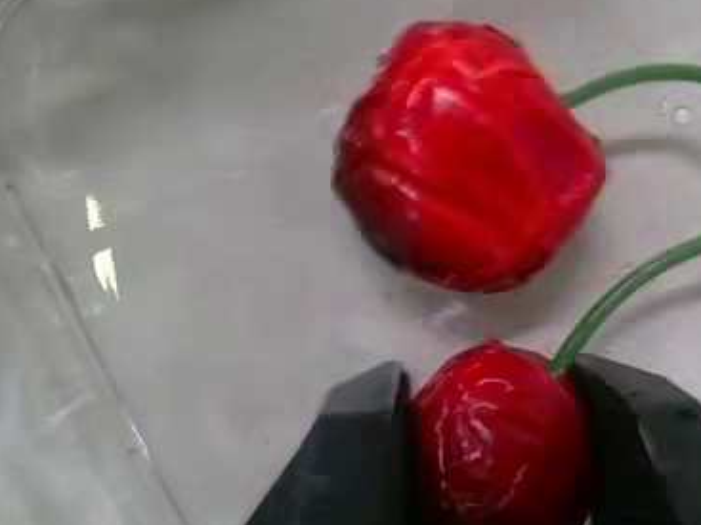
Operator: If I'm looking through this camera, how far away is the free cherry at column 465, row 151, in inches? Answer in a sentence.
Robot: In this image, the depth of the free cherry at column 465, row 151 is roughly 3.2 in.
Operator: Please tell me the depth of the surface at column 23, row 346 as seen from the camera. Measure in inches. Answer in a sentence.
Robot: The surface at column 23, row 346 appears at a camera distance of 4.2 in.
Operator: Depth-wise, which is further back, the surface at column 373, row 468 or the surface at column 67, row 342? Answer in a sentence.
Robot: For the surface at column 373, row 468 versus the surface at column 67, row 342, the deeper object is the surface at column 67, row 342.
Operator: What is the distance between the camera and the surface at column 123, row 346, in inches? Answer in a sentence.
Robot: The surface at column 123, row 346 appears at a camera distance of 4.2 in.
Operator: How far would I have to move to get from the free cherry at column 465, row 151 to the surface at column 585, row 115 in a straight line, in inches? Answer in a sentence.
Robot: Between the free cherry at column 465, row 151 and the surface at column 585, row 115, the distance is 1.1 in.
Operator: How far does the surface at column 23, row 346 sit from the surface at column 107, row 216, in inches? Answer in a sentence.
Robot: The straight-line distance between the surface at column 107, row 216 and the surface at column 23, row 346 is 0.8 in.
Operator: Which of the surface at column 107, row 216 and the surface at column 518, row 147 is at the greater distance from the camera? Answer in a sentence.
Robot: Of the surface at column 107, row 216 and the surface at column 518, row 147, the one with the larger depth is the surface at column 107, row 216.
